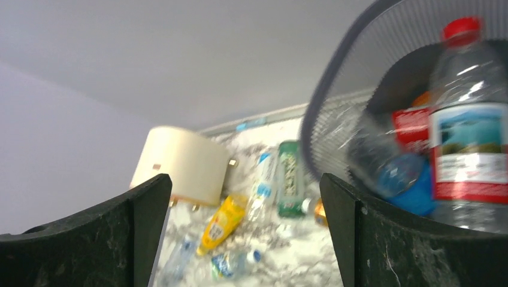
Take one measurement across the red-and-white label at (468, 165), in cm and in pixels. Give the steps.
Actual span ≈ 8.8 cm
Endpoints: (468, 104), (468, 200)
Span in pixels = 200 - 104 = 96 px
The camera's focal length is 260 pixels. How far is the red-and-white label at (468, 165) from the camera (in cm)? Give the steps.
Depth = focal length × actual span / span in pixels = 260 × 8.8 / 96 = 23.8 cm
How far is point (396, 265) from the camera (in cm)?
7.0
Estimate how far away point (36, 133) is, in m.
0.746
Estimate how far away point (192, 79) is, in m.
0.670
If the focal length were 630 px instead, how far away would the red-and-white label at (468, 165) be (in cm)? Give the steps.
Depth = focal length × actual span / span in pixels = 630 × 8.8 / 96 = 57.8 cm
